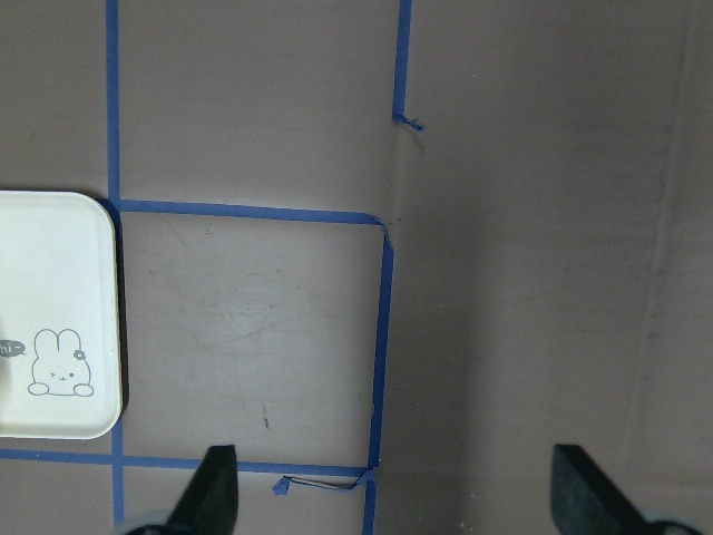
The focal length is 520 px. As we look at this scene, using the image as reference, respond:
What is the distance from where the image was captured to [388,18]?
423 millimetres

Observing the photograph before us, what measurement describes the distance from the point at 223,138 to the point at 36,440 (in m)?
0.332

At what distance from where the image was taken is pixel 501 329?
0.467m

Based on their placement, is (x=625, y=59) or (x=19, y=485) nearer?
(x=625, y=59)

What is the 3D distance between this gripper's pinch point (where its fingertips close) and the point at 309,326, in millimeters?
310

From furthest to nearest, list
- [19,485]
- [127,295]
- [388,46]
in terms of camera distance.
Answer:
[19,485] → [127,295] → [388,46]

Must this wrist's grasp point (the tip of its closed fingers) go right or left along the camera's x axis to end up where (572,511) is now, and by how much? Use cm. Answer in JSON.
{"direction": "right", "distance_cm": 4.2}

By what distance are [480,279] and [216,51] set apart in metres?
0.296

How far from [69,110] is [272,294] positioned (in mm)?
229

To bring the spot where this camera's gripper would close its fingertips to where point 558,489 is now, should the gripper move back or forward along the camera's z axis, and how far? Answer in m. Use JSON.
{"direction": "back", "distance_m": 0.020}

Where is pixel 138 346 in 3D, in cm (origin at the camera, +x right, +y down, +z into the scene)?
(-19.9, 6.9, 46.7)

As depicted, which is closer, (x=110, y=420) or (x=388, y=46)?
(x=388, y=46)

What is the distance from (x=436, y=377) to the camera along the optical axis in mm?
474

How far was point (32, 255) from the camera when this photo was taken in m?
0.450

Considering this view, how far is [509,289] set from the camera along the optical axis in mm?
461

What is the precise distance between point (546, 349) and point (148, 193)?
14.89 inches

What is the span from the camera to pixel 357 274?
457 mm

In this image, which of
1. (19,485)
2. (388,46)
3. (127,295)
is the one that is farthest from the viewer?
(19,485)

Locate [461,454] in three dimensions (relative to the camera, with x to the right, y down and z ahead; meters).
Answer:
(0.096, 0.174, 0.487)

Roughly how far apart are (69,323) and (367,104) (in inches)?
12.82

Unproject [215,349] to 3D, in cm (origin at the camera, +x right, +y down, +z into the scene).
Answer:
(-13.0, 7.2, 46.8)

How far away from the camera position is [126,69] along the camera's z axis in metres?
0.428

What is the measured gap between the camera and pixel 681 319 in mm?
467

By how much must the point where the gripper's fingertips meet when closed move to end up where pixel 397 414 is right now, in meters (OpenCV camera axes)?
(0.023, 0.077, 0.319)

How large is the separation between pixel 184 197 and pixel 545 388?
366 millimetres

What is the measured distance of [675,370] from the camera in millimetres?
475
